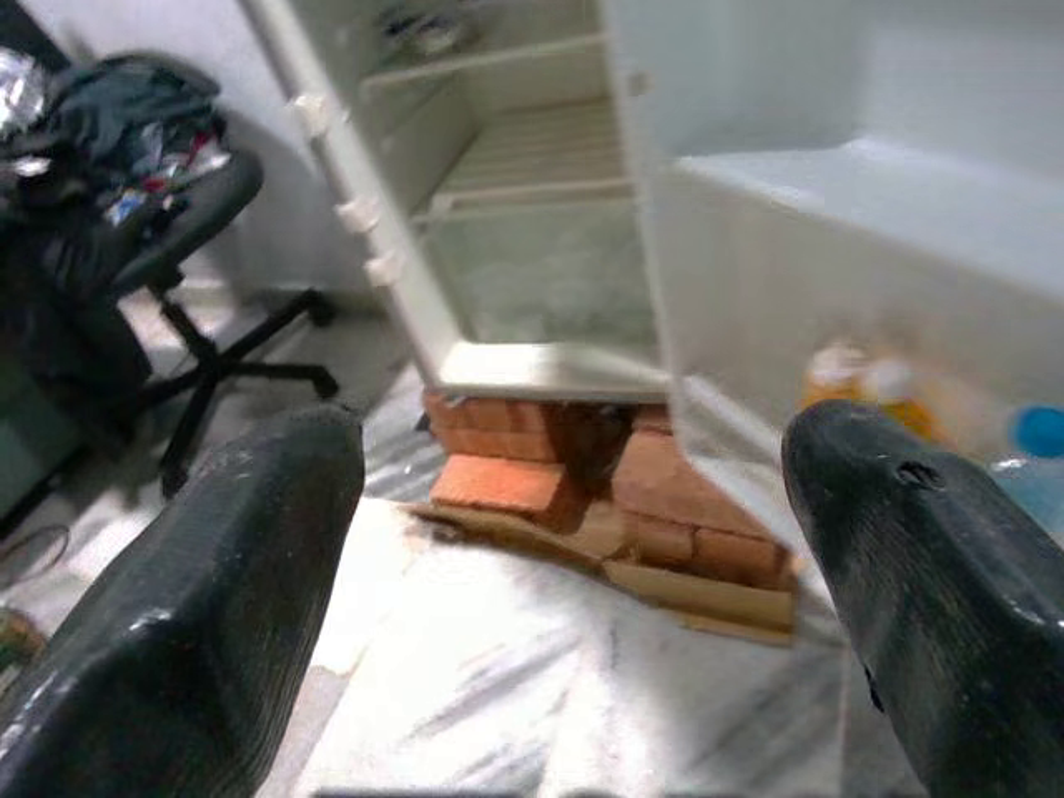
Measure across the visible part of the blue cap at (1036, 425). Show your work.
Actual size ≈ 2.7 cm
Endpoints: (1036, 406), (1036, 456)
Size in pixels = 456 - 406 = 50 px
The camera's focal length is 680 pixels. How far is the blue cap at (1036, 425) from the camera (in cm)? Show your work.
Distance from the camera = focal length * actual size / size in pixels = 680 * 2.7 / 50 = 36.7 cm
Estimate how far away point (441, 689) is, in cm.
92.2
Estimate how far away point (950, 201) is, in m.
0.358
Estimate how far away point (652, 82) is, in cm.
46.5
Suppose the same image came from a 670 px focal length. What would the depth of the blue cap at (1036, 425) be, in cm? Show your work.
Distance from the camera = focal length * actual size / size in pixels = 670 * 2.7 / 50 = 36.2 cm
